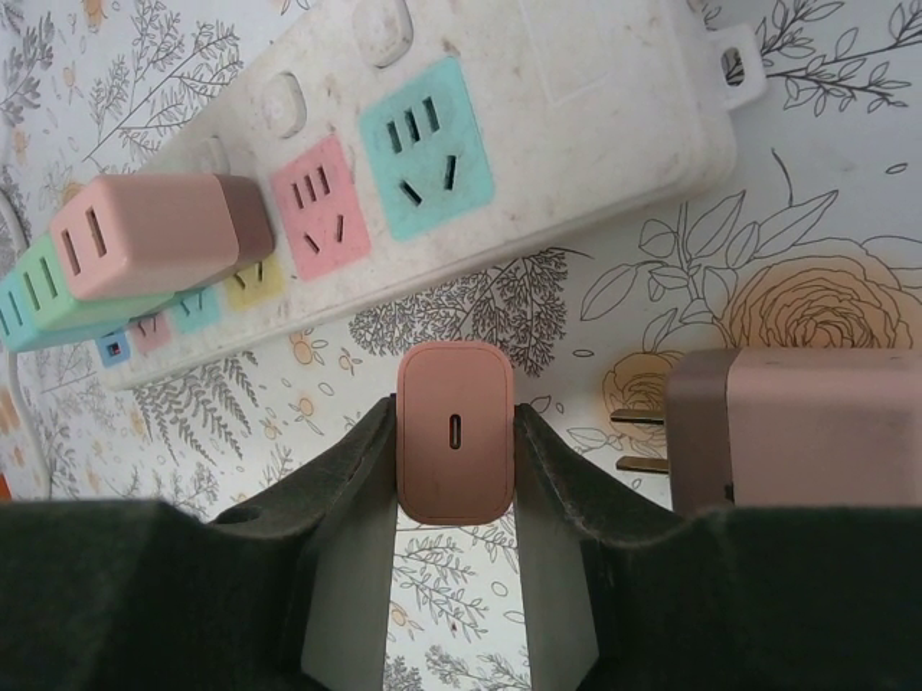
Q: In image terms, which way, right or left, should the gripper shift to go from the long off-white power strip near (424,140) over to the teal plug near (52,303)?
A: Left
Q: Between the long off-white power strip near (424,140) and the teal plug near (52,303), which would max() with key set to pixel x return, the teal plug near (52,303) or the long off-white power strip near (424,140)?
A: The long off-white power strip
